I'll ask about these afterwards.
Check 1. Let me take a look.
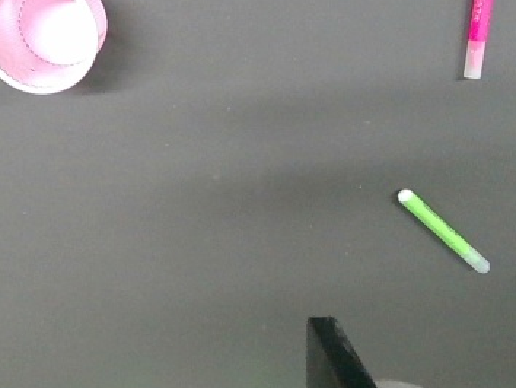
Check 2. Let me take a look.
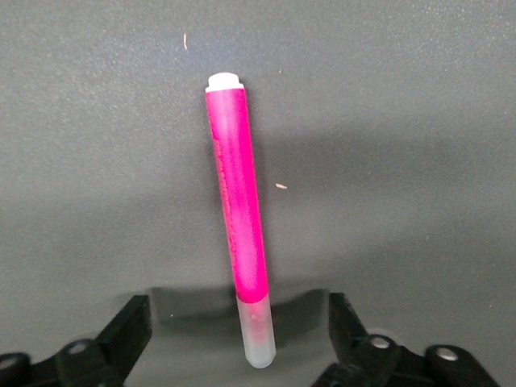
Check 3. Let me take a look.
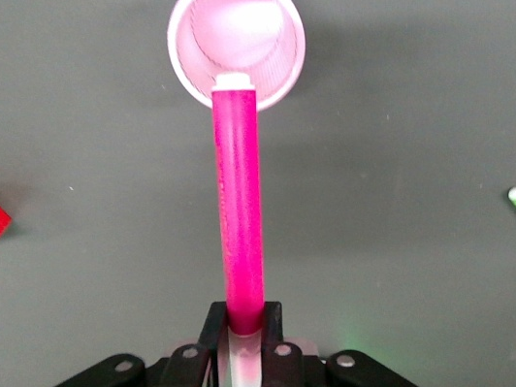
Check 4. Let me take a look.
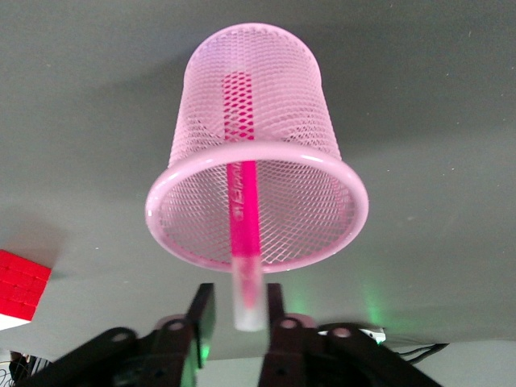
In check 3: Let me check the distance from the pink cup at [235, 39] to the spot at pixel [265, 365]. 29.1 centimeters.
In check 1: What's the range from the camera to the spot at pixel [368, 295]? 64.9 centimeters.
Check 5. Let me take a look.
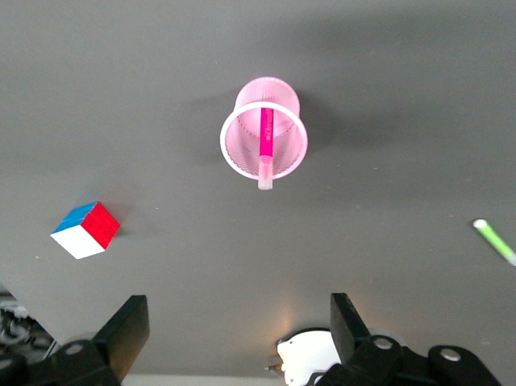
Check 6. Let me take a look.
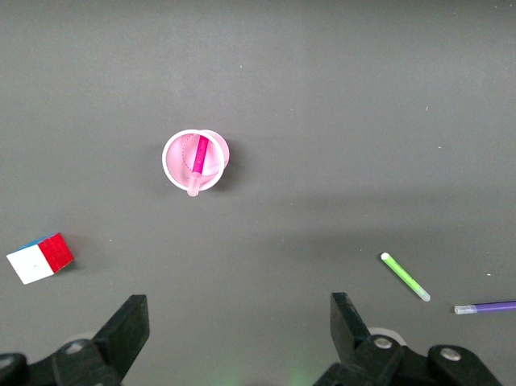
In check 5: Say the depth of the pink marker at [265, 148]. 34.5 centimeters.
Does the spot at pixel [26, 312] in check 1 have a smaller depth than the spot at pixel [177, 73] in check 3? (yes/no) No.
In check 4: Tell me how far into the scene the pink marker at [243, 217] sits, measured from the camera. 13.8 centimeters.
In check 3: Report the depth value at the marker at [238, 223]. 13.3 centimeters.
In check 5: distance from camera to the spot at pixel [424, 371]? 9.8 centimeters.
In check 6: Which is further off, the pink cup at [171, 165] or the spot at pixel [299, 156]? The spot at pixel [299, 156].
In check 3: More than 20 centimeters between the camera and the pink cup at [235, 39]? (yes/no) Yes.
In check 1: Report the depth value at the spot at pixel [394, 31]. 54.1 centimeters.
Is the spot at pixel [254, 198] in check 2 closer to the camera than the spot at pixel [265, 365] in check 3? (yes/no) No.
